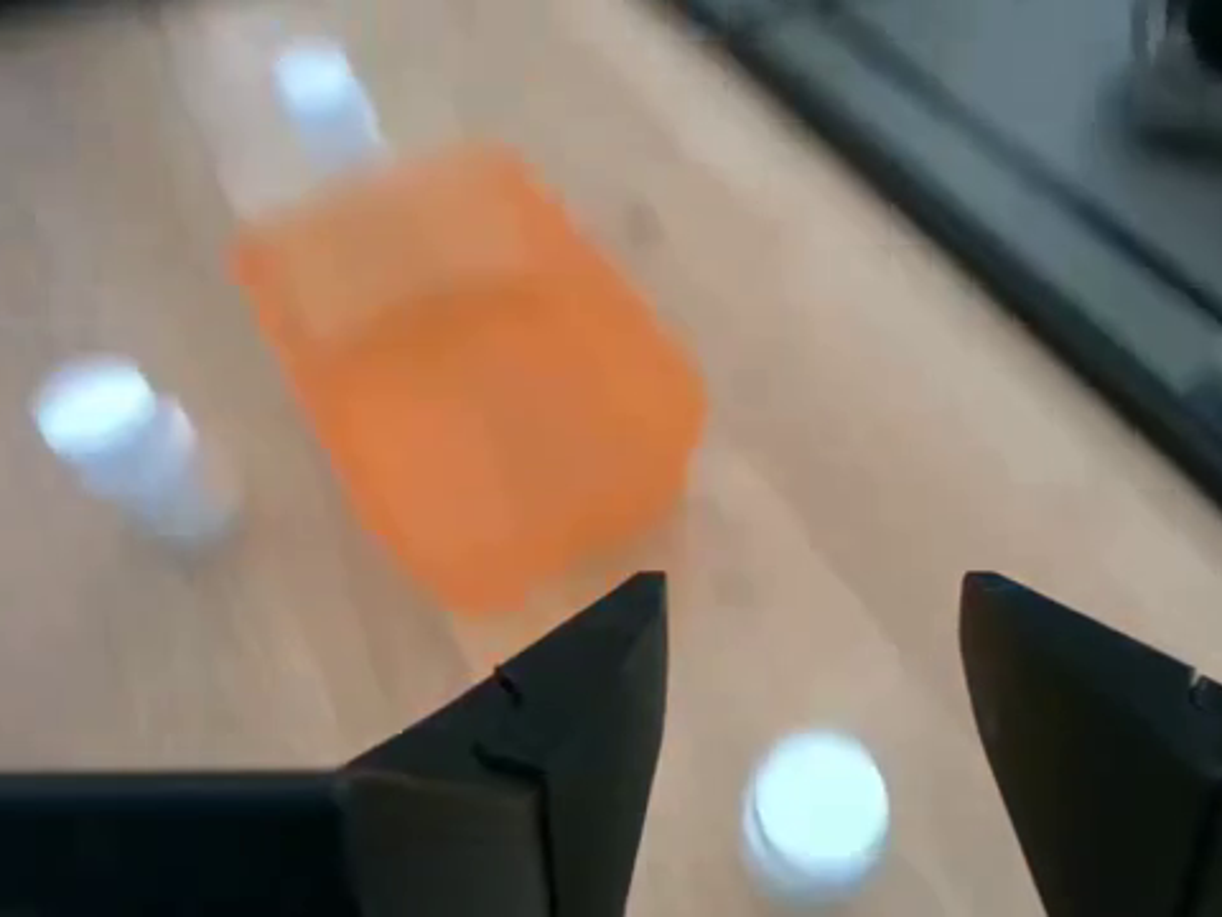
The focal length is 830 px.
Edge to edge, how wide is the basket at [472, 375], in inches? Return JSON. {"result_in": 6.3}
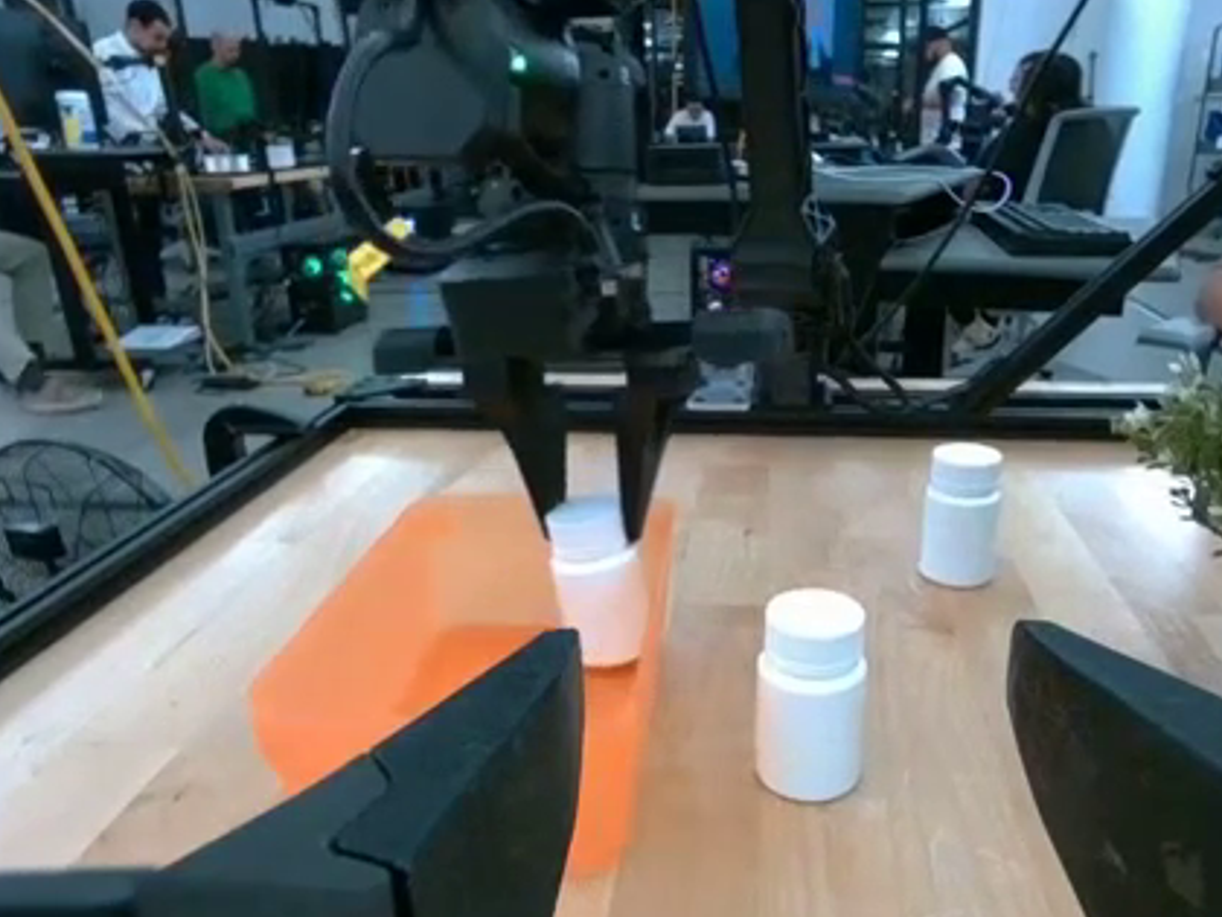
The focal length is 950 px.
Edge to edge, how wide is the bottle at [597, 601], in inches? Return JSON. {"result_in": 1.5}
